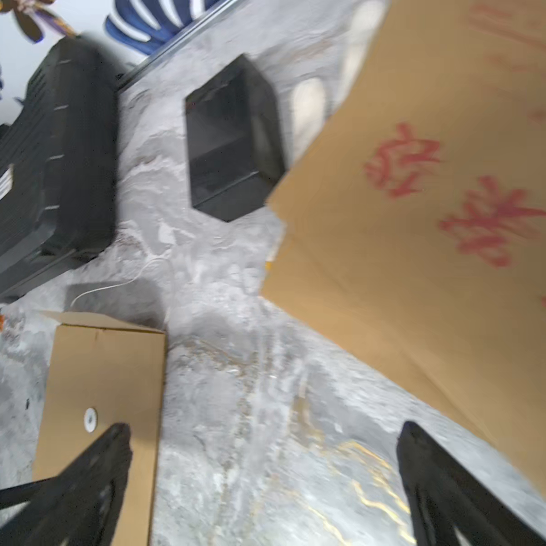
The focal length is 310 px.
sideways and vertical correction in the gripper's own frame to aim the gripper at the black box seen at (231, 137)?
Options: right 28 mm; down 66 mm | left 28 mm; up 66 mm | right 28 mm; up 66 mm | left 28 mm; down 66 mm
left 28 mm; up 66 mm
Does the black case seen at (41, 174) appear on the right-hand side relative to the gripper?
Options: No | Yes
No
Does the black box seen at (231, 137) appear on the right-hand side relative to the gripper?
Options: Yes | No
No
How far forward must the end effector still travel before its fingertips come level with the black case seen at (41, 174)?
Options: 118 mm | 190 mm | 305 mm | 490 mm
305 mm
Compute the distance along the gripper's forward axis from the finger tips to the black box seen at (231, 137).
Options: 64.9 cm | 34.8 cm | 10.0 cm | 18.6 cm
18.6 cm
